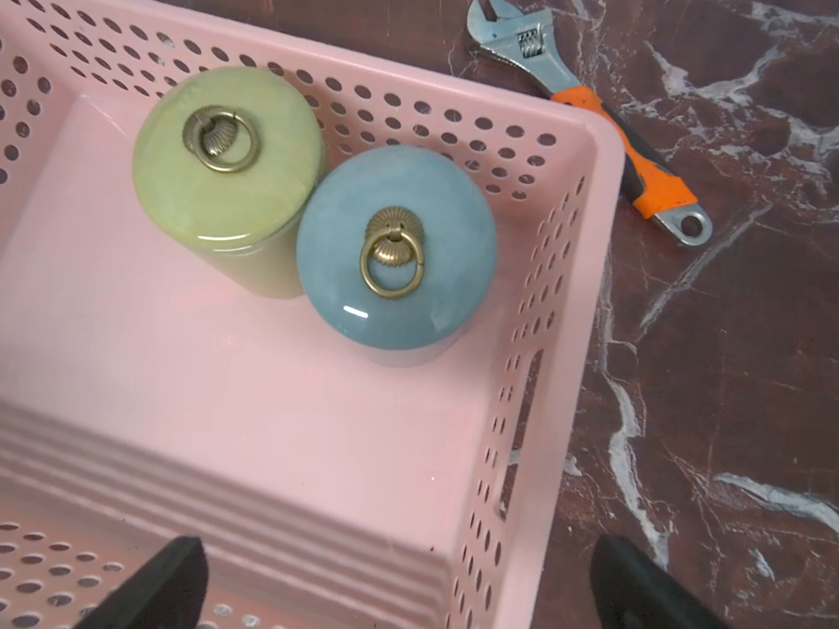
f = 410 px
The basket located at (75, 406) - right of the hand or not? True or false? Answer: False
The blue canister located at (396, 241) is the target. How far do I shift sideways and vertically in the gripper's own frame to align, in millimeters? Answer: 1 to the left, 46 up
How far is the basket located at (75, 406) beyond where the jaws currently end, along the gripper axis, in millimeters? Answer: 130
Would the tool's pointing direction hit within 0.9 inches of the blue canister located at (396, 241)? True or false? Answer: False
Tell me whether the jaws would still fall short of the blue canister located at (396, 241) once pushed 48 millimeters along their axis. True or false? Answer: True
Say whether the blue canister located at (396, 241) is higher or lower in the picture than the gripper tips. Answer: Higher
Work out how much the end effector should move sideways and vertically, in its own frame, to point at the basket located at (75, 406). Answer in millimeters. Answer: 189 to the left, 59 down
